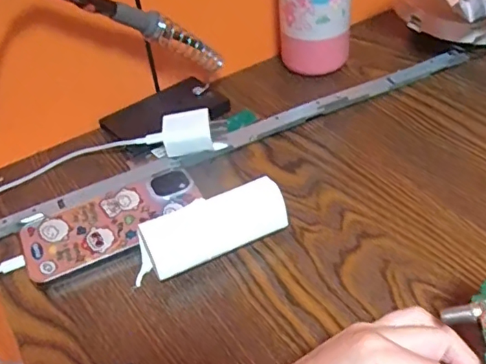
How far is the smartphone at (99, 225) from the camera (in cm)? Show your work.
Edges: (24, 260), (197, 188)
Actual size across the line of sight ~ 15.2 cm
Apparent size = sqrt((197 - 24)**2 + (260 - 188)**2) = 187 px
Focal length ~ 530 px
Distance = focal length * actual size / apparent size = 530 * 15.2 / 187 = 43.1 cm
